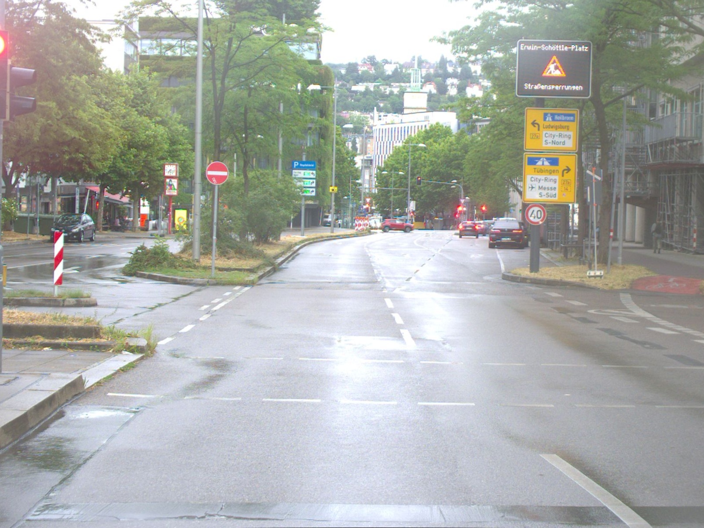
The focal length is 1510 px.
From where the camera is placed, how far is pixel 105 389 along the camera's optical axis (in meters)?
14.0

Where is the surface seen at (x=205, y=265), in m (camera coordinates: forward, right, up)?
(43.08, -4.18, -0.03)

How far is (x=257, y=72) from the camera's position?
53011mm

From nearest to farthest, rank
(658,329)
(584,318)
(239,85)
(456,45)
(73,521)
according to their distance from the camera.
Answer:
(73,521), (658,329), (584,318), (456,45), (239,85)

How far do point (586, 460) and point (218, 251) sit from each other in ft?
129

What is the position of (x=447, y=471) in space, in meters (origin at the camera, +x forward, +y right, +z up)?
(9.83, 0.62, -1.35)

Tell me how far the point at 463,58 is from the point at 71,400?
3372 cm

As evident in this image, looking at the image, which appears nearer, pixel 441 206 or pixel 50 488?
pixel 50 488

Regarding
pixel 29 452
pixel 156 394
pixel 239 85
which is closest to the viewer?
pixel 29 452

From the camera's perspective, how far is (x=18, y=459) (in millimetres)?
10342

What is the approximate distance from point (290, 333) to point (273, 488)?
13.0 metres

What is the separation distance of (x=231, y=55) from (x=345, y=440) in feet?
133

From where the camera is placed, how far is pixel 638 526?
8.02m

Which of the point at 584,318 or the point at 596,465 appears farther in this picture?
the point at 584,318

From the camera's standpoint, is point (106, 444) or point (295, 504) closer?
point (295, 504)

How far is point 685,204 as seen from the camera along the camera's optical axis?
77.4 metres

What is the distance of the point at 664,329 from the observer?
24.9 meters

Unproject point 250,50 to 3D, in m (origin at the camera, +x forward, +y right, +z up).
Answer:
(51.84, -3.51, 7.30)

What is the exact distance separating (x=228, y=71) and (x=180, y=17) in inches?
128

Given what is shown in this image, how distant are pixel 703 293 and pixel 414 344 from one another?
58.7ft

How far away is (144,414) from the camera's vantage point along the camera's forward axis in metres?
12.2

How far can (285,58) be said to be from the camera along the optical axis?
5002 centimetres

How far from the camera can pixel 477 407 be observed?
1343 centimetres
